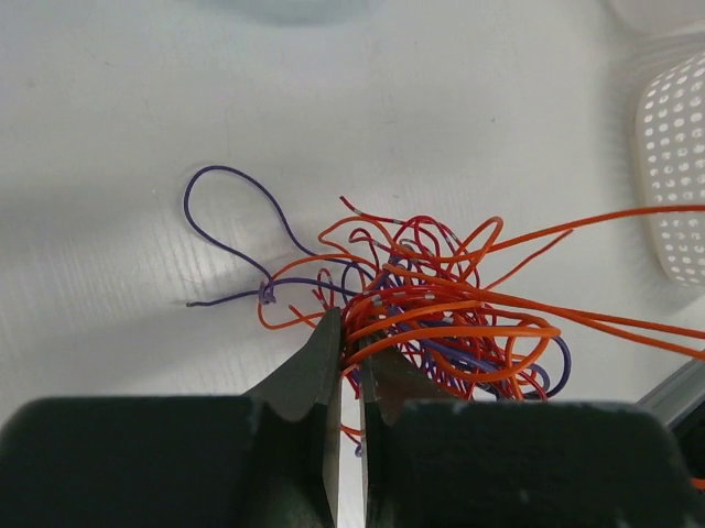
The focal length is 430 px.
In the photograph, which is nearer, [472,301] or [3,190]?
[472,301]

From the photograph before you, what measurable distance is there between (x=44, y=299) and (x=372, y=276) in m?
0.154

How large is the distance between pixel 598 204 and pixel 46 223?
369 mm

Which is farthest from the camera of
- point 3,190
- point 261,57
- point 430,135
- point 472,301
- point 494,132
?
point 494,132

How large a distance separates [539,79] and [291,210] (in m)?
0.220

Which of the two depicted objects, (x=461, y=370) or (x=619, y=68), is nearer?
(x=461, y=370)

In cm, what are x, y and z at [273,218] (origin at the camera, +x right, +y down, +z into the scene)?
(-4.1, -2.7, 22.0)

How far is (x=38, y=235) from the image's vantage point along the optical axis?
174 millimetres

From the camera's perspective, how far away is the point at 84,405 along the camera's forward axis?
0.111ft

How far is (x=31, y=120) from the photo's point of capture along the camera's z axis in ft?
0.567

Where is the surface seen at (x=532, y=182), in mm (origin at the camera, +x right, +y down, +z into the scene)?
(128, -64, 311)

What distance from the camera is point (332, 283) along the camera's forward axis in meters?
0.235

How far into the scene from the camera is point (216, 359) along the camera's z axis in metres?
0.207

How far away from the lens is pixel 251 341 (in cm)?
21.5

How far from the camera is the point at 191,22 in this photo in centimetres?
20.1

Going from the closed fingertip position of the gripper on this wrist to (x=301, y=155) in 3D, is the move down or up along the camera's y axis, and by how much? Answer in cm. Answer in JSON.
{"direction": "up", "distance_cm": 7.8}

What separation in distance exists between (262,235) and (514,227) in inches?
7.10

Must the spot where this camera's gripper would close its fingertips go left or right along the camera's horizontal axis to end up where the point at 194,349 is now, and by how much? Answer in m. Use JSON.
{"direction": "left", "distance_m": 0.074}

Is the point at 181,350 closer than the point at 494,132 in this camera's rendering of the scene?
Yes

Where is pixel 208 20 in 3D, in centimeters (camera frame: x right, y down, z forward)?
(-7.0, -12.0, 20.5)

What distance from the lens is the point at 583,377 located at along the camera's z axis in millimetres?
339

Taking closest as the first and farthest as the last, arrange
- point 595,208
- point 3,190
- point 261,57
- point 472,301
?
point 472,301 → point 3,190 → point 261,57 → point 595,208

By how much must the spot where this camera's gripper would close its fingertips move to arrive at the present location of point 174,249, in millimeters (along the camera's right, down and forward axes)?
(-81, -27, 49)

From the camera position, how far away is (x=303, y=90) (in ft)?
0.748

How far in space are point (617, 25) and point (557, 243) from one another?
0.202 m

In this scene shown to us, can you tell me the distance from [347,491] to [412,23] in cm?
27.8

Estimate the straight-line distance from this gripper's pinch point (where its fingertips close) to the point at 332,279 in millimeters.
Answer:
88
